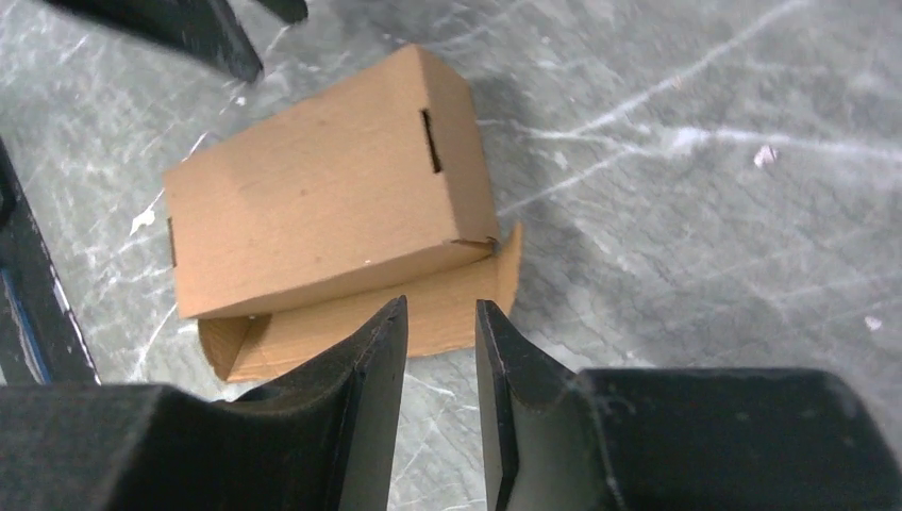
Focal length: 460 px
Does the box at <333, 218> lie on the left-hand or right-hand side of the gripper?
left
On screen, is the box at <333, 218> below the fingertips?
no
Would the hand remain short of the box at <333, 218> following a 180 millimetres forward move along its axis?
no
